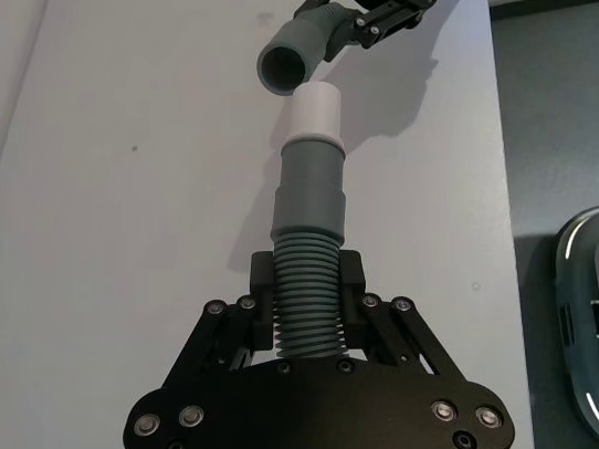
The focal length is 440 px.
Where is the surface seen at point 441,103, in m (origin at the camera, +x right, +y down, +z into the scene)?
(0.107, -0.091, 0.327)

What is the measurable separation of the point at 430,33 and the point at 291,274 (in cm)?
27.9

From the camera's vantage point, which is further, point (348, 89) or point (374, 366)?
point (348, 89)

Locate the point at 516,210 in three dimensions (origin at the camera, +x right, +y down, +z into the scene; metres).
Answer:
(0.422, -0.027, 0.852)

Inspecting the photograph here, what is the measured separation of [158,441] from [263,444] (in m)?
0.024

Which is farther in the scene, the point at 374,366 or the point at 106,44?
the point at 106,44

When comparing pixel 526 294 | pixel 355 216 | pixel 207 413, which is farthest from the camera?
pixel 526 294

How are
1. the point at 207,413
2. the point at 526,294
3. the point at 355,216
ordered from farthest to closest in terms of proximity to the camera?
1. the point at 526,294
2. the point at 355,216
3. the point at 207,413

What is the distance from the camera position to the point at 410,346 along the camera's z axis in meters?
0.140

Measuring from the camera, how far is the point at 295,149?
169 mm

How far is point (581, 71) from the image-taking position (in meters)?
0.917

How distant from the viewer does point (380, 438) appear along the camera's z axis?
10.1 centimetres

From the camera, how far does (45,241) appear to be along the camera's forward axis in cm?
35.0

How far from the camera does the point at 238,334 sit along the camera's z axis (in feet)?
0.464

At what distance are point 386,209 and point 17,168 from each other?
326 mm

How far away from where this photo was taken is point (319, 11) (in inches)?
9.50

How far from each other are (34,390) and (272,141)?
256mm

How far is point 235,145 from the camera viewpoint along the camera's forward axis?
0.359 metres

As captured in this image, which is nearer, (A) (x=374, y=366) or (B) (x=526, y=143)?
(A) (x=374, y=366)

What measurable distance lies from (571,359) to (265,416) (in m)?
0.784

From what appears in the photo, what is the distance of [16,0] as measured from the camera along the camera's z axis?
41.0 centimetres

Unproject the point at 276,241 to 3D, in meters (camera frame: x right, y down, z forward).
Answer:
(-0.009, 0.006, 0.164)

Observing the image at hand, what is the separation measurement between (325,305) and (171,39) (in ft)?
1.169
